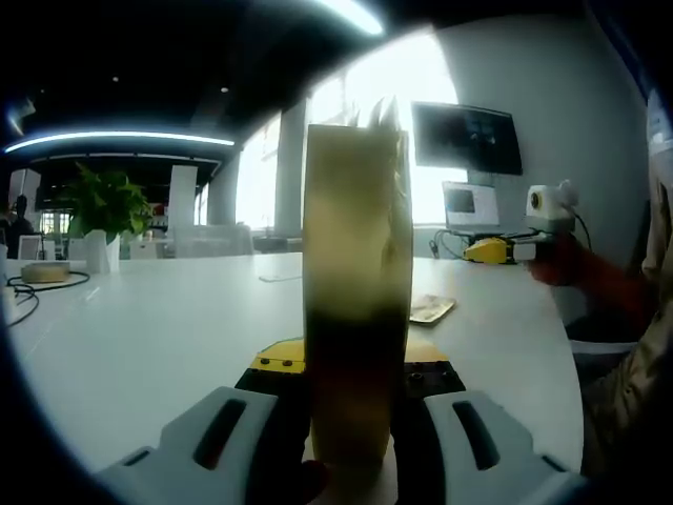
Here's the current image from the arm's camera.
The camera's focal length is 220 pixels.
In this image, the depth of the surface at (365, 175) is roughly 68 millimetres.
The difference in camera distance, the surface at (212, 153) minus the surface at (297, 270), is 3713 millimetres.
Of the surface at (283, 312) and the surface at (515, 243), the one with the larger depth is the surface at (283, 312).
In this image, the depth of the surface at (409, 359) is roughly 82 millimetres.
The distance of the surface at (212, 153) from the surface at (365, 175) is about 5776 millimetres.
